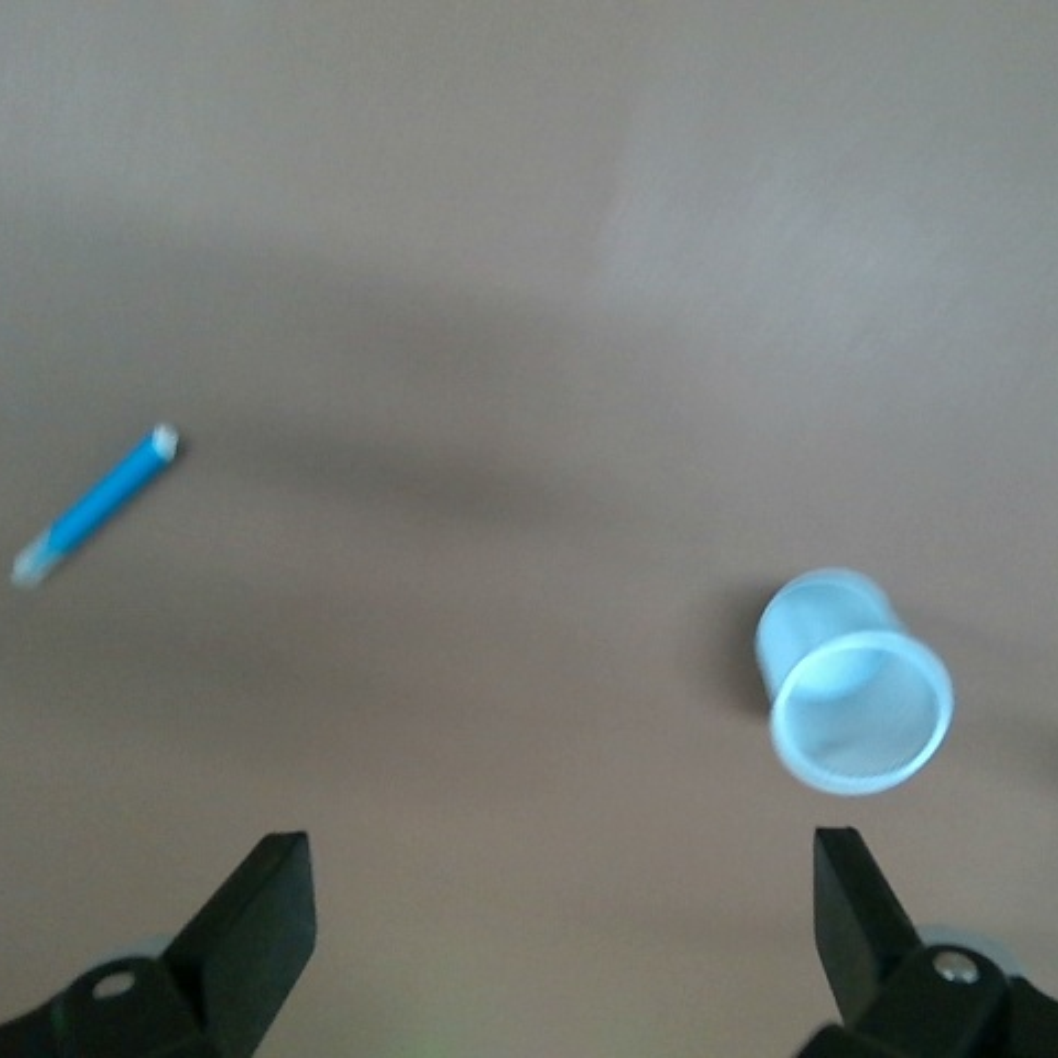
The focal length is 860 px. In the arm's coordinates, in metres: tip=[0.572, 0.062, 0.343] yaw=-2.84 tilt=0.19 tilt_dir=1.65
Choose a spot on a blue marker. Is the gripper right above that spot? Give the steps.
Blue marker: pixel (157, 450)
Going straight down, the gripper lands at: (619, 457)
Error right in the picture ≈ -0.265 m
Error up in the picture ≈ 0.010 m
Picture right, in the arm's axes = (cos(yaw), sin(yaw)) = (cos(-2.84), sin(-2.84)) = (-0.955, -0.297)
Picture up, in the arm's axes = (-sin(yaw), cos(yaw)) = (0.297, -0.955)
Move = error right · picture right + error up · picture up = -0.265 · (-0.955, -0.297) + 0.010 · (0.297, -0.955) = (0.256, 0.069) m
Target = tip + move = (0.572, 0.062) + (0.256, 0.069) = (0.828, 0.131) m
Distance to move = √(0.256² + 0.069²) = 0.265 m
Lined up (within 0.02 m)? 0.265 ≥ 0.02, so no
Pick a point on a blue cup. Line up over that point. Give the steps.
Blue cup: pixel (862, 695)
Going straight down, the gripper lands at: (619, 457)
Error right in the picture ≈ 0.145 m
Error up in the picture ≈ -0.140 m
Picture right, in the arm's axes = (cos(yaw), sin(yaw)) = (cos(-2.84), sin(-2.84)) = (-0.955, -0.297)
Picture up, in the arm's axes = (-sin(yaw), cos(yaw)) = (0.297, -0.955)
Move = error right · picture right + error up · picture up = 0.145 · (-0.955, -0.297) + (-0.140) · (0.297, -0.955) = (-0.180, 0.091) m
Target = tip + move = (0.572, 0.062) + (-0.180, 0.091) = (0.392, 0.153) m
Distance to move = √((-0.180)² + 0.091²) = 0.202 m
Lined up before the move (within 0.02 m)? 0.202 ≥ 0.02, so no
